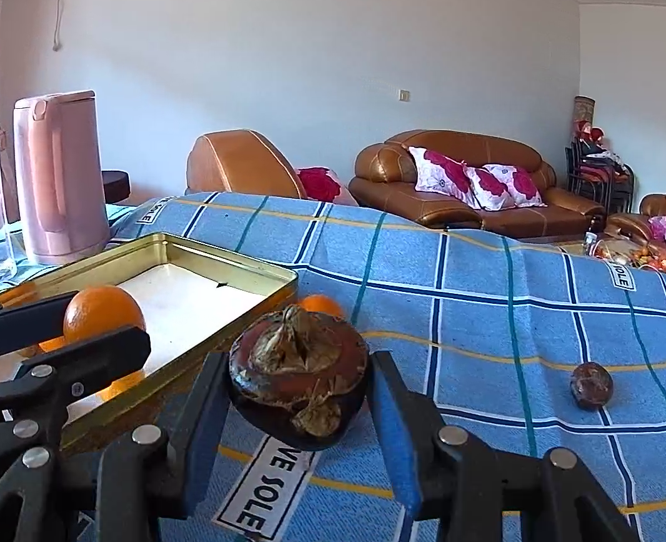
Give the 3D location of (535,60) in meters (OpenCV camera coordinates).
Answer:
(2.144, -2.112, 3.117)

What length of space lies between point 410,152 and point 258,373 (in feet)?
8.789

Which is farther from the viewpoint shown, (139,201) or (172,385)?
(139,201)

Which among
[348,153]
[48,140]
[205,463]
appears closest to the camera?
[205,463]

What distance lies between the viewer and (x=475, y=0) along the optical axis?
2644mm

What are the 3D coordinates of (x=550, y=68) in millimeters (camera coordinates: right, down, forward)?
(2390, -2121, 3219)

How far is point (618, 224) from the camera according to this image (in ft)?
8.496

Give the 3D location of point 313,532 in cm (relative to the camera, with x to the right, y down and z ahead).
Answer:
(-0.7, 13.3, 16.3)

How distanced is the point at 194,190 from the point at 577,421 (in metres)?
1.954

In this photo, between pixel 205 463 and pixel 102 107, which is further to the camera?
pixel 102 107

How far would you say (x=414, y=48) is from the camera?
2.637 m

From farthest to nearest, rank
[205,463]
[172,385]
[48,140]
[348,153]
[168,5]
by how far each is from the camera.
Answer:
1. [348,153]
2. [168,5]
3. [48,140]
4. [172,385]
5. [205,463]

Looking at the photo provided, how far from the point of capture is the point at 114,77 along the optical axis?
1.941 m

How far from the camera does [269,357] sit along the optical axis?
0.103 m

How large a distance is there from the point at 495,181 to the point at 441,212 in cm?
77.5

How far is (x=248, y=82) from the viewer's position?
7.583 feet

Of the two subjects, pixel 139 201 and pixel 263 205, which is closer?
pixel 263 205

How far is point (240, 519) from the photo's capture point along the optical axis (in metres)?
0.166

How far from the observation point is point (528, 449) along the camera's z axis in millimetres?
216

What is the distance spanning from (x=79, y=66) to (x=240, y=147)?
1.533m

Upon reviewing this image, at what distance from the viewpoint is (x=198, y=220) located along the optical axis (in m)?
0.476

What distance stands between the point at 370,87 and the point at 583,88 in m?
2.923

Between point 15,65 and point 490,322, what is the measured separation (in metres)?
2.871
